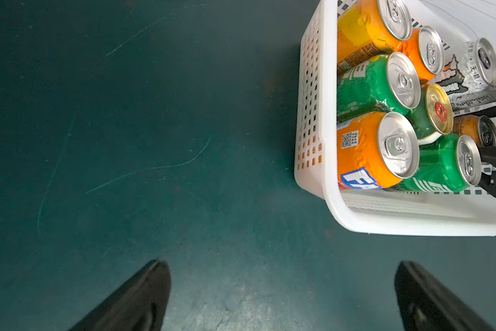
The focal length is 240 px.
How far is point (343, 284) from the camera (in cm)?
29.5
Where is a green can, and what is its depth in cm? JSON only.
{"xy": [379, 86], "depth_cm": 22.1}
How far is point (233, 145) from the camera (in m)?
0.254
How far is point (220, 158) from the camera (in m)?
0.244
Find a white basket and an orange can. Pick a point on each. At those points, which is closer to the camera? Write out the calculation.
White basket: pixel (482, 221), depth ≈ 31.3 cm
Orange can: pixel (376, 138), depth ≈ 19.5 cm
Comparison: 19.5 < 31.3
Closer: orange can
